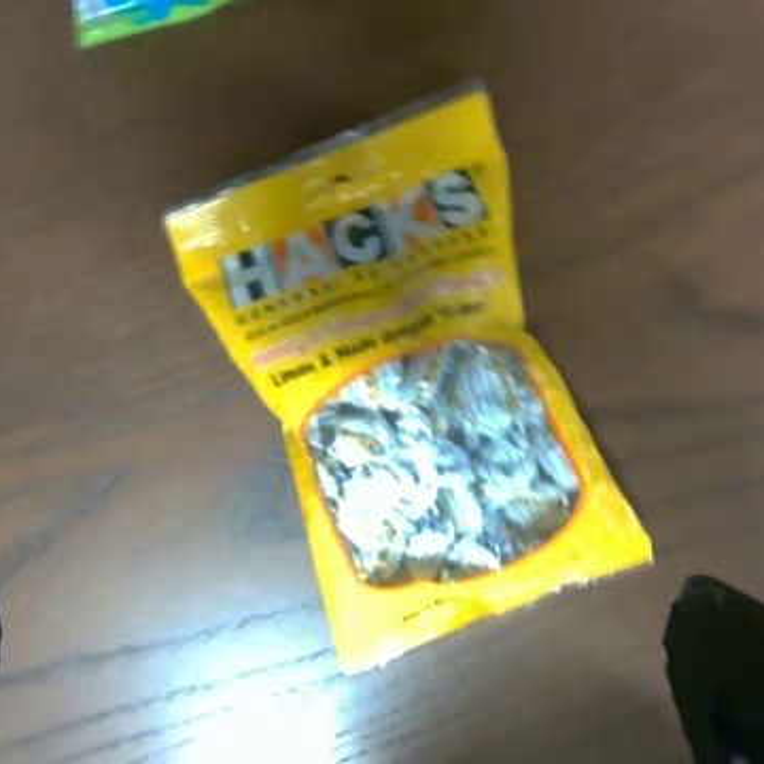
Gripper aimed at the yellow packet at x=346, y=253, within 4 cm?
Yes
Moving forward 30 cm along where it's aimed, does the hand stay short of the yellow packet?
No
